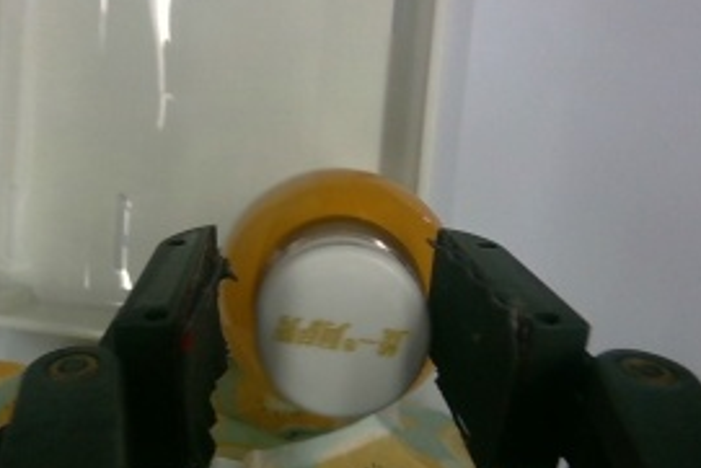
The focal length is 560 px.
Prompt: Before the grasp: does the white cap @ (340,306) fit within a 0.05 m grip aperture? Write 1 for yes and 0 for no.
Response: 1

